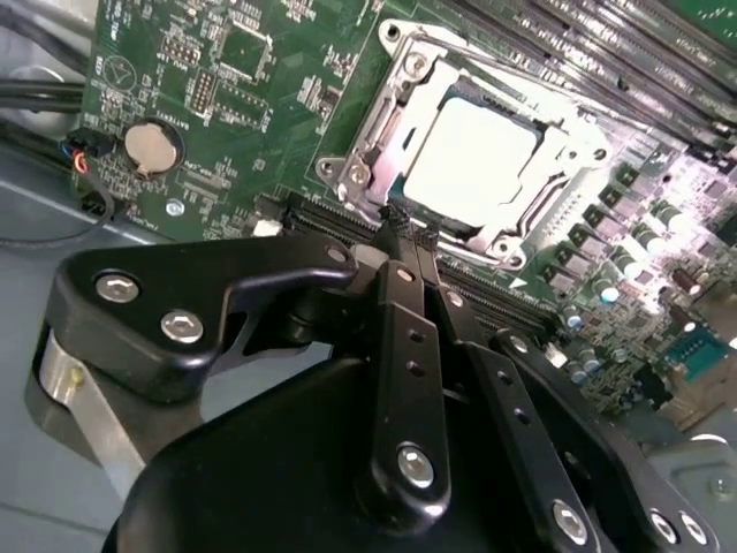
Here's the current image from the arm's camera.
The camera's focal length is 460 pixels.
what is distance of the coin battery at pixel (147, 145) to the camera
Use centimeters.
18 centimeters
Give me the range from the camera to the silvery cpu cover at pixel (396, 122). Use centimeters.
17 centimeters
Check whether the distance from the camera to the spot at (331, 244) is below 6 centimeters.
no
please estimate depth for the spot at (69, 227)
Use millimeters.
186 millimeters
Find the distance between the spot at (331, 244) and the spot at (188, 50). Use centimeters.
11 centimeters
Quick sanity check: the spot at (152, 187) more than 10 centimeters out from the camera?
yes
